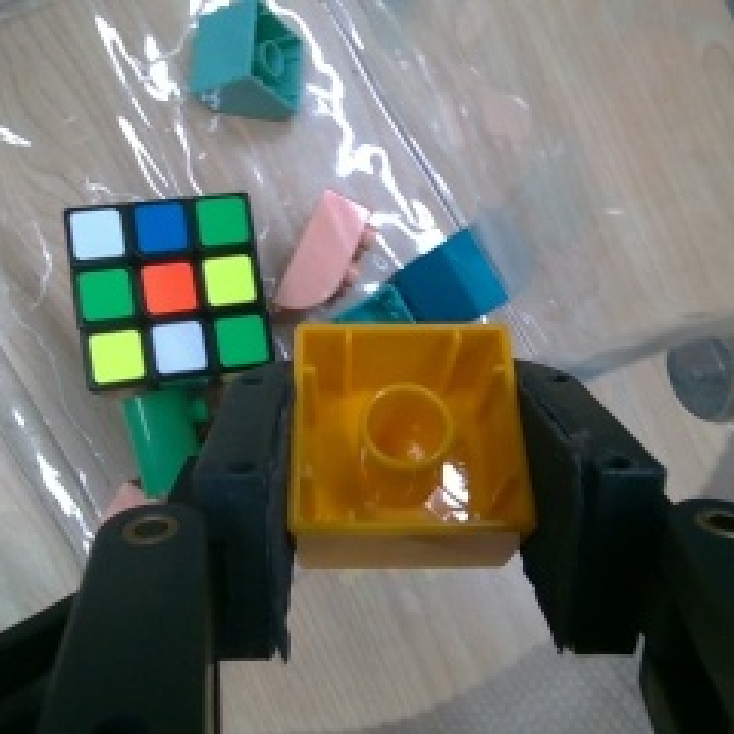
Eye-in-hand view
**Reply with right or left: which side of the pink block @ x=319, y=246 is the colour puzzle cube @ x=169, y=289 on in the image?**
left

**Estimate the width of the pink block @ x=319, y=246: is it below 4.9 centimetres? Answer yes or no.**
Yes

